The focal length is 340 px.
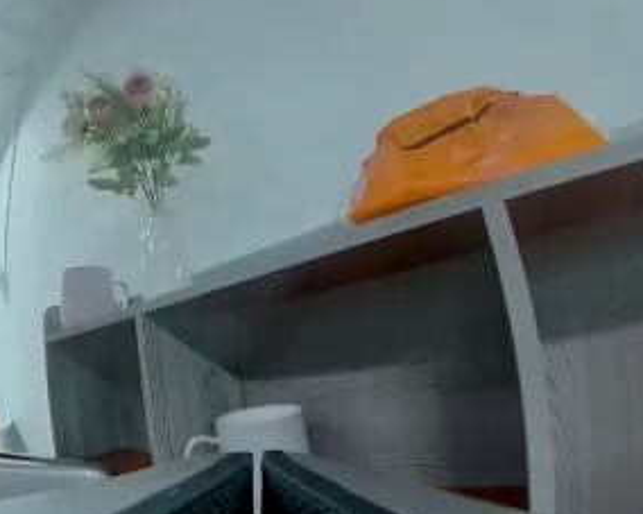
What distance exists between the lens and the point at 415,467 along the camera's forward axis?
28.6 cm

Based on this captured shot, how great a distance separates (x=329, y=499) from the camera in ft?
0.224

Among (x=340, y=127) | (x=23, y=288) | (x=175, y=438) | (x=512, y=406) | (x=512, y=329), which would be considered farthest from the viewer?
(x=23, y=288)

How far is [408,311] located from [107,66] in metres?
0.962

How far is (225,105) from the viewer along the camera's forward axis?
483 millimetres

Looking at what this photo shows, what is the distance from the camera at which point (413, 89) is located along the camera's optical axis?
0.346 meters

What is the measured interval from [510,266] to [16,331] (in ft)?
5.114

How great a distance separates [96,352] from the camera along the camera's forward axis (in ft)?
1.529

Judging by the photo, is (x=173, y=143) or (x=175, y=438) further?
(x=173, y=143)

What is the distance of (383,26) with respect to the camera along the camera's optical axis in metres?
0.373

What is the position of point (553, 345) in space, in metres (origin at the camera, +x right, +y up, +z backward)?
(0.188, -0.066, -0.251)

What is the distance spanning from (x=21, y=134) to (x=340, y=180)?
189.0cm

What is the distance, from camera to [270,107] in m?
0.437

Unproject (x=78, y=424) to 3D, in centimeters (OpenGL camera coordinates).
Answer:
(-40.8, -28.4, -45.0)

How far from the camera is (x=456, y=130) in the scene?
22.4cm

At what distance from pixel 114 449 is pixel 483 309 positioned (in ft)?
2.049

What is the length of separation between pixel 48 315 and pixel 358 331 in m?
0.515

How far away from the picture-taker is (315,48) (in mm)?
416

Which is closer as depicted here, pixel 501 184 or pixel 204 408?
pixel 501 184

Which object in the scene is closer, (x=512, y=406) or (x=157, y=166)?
(x=512, y=406)

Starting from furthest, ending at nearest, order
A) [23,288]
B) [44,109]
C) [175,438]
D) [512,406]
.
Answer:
[44,109]
[23,288]
[175,438]
[512,406]

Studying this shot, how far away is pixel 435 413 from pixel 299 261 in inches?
7.57

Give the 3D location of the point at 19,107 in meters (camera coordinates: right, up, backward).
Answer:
(-1.704, 0.927, -1.459)
